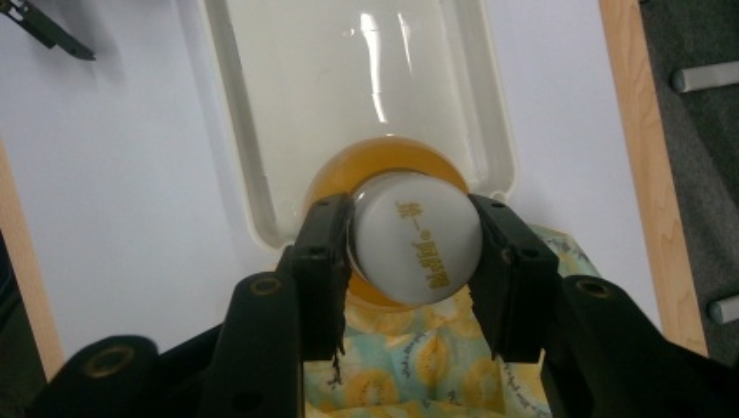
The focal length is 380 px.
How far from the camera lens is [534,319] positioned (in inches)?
3.09

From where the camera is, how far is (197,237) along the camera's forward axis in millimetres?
278

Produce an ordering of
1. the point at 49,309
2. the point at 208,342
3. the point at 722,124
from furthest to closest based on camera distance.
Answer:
the point at 722,124 → the point at 49,309 → the point at 208,342

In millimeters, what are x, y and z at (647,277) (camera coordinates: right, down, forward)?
(273, 68, 368)

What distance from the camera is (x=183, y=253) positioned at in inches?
10.86

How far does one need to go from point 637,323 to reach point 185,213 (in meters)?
0.279

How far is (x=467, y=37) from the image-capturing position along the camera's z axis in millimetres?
308

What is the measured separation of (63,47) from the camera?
23.1 centimetres

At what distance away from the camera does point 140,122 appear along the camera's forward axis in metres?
0.268

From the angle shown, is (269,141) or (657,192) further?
(657,192)

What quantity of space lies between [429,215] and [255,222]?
0.189m

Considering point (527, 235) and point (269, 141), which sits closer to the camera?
point (527, 235)

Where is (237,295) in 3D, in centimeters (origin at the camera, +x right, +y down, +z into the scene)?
(-2.4, 1.6, 6.8)

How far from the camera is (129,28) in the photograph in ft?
0.874

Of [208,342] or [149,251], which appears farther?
[149,251]

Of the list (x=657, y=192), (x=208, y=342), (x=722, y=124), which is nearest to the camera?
(x=208, y=342)

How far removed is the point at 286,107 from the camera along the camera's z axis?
0.289 meters

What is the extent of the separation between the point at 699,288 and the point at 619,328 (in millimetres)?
1464

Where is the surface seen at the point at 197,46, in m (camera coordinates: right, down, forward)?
(-0.125, -0.119, 0.276)

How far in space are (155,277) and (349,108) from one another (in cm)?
19.1

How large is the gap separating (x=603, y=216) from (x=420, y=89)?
0.213 metres

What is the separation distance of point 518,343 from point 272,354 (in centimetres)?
5.3

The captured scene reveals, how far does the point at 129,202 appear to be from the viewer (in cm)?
26.7
